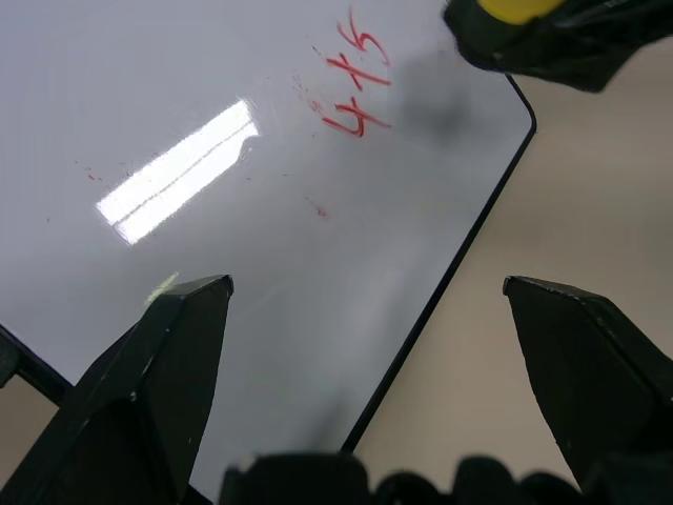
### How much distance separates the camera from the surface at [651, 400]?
0.060 meters

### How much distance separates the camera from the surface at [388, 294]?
0.197 meters

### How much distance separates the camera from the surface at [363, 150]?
0.206 meters

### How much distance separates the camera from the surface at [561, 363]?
0.080 meters

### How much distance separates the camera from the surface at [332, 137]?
0.197 meters

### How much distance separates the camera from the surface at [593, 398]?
0.071 meters

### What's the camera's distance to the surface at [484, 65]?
0.147 meters

